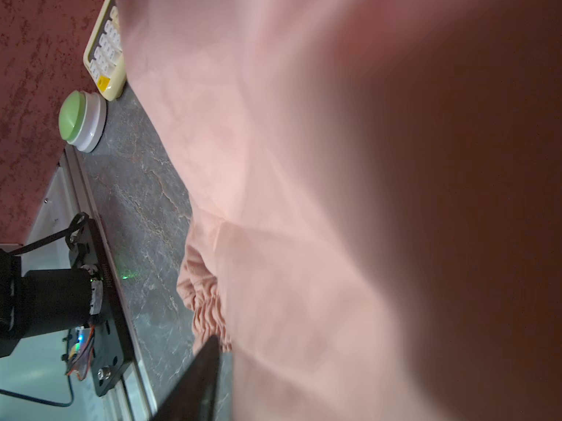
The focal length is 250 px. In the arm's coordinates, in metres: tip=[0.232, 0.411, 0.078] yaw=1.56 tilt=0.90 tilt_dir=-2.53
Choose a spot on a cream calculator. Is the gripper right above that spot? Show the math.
Cream calculator: at (105, 53)
Where the gripper would land: (334, 321)
Error right in the picture ~ -0.289 m
Error up in the picture ~ 0.297 m
Picture right, in the arm's axes = (cos(yaw), sin(yaw)) = (cos(1.56), sin(1.56)) = (0.011, 1.000)
Picture up, in the arm's axes = (-sin(yaw), cos(yaw)) = (-1.000, 0.011)
Move = error right * picture right + error up * picture up = -0.289 * (0.011, 1.000) + 0.297 * (-1.000, 0.011) = (-0.300, -0.286) m
Target = tip + move = (0.232, 0.411) + (-0.300, -0.286) = (-0.068, 0.125) m
Distance to move = sqrt((-0.300)**2 + (-0.286)**2) = 0.414 m
Lined up (within 0.02 m)? 0.414 >= 0.02, so no
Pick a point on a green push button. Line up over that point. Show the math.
Green push button: at (79, 117)
Where the gripper would land: (334, 321)
Error right in the picture ~ -0.345 m
Error up in the picture ~ 0.224 m
Picture right, in the arm's axes = (cos(yaw), sin(yaw)) = (cos(1.56), sin(1.56)) = (0.011, 1.000)
Picture up, in the arm's axes = (-sin(yaw), cos(yaw)) = (-1.000, 0.011)
Move = error right * picture right + error up * picture up = -0.345 * (0.011, 1.000) + 0.224 * (-1.000, 0.011) = (-0.228, -0.343) m
Target = tip + move = (0.232, 0.411) + (-0.228, -0.343) = (0.004, 0.068) m
Distance to move = sqrt((-0.228)**2 + (-0.343)**2) = 0.412 m
Lined up already (within 0.02 m)? 0.412 >= 0.02, so no
